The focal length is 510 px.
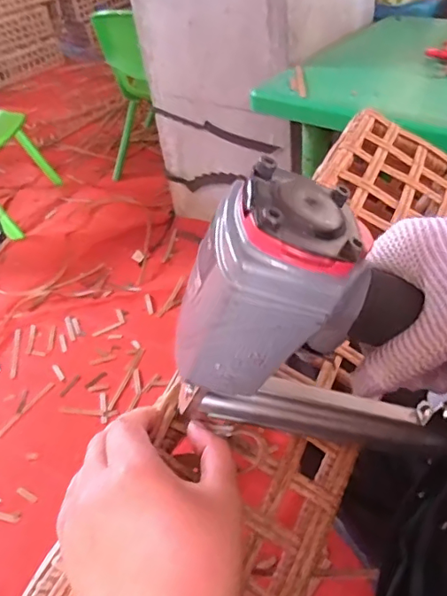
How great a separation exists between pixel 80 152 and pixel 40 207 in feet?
1.342

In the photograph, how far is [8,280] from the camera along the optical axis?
1557 mm

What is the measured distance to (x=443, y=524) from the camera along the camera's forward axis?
322 millimetres

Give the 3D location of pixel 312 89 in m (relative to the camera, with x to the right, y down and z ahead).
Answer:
(0.171, -0.384, 0.974)

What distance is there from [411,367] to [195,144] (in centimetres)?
128.5

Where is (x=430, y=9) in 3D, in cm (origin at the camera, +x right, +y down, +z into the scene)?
(51.4, -70.3, 127.3)

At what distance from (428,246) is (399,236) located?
0.051 ft

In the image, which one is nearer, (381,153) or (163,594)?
(163,594)

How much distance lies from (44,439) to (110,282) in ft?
1.798

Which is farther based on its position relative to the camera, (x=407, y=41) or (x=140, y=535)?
(x=407, y=41)

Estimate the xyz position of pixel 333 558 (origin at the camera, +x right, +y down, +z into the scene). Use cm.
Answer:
(18.8, 44.5, 83.2)

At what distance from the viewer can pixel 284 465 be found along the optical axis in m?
0.324

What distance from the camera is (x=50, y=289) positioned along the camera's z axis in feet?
5.019

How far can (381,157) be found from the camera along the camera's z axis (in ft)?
1.694

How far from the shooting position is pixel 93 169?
206.3 centimetres

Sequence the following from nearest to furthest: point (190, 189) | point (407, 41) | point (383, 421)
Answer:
point (383, 421), point (407, 41), point (190, 189)

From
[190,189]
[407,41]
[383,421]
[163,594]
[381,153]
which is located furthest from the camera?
[190,189]

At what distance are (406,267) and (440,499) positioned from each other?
20.3cm

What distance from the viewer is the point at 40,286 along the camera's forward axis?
5.065ft

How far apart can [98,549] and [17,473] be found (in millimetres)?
945

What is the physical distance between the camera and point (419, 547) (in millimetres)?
334

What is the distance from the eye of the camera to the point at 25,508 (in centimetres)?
100.7

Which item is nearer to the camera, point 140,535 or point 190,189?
point 140,535
